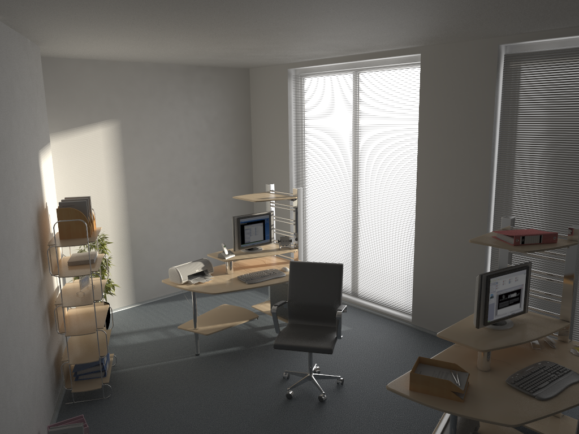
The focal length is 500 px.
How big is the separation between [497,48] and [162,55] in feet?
10.9

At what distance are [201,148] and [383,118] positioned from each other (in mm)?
2506

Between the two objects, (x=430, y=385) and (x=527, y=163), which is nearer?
(x=430, y=385)

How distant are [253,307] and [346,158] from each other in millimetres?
2136

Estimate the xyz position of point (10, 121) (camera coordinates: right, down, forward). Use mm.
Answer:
(-1888, -645, 3393)

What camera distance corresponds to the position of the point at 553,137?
429 cm

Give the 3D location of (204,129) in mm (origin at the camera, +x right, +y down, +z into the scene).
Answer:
(-1137, -1175, 6701)

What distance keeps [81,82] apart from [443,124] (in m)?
3.93

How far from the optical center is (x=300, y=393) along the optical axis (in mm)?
4315

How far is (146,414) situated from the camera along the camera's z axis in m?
4.04

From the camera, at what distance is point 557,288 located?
4451 mm

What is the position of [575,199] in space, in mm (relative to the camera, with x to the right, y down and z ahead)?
(2413, -150, 4233)

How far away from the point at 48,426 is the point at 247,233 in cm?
257

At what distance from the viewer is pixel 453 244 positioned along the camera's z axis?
5.08 meters

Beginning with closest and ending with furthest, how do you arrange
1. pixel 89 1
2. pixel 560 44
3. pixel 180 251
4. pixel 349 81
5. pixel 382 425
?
pixel 89 1 → pixel 382 425 → pixel 560 44 → pixel 349 81 → pixel 180 251

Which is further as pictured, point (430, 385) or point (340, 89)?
point (340, 89)

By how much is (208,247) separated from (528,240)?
459cm

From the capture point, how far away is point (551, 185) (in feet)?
14.3

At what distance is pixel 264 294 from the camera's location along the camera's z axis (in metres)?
6.69

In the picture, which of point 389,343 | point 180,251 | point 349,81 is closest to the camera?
point 389,343

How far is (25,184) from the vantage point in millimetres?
3676

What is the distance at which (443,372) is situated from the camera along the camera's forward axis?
9.98 ft

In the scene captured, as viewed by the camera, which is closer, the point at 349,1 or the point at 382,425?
the point at 349,1
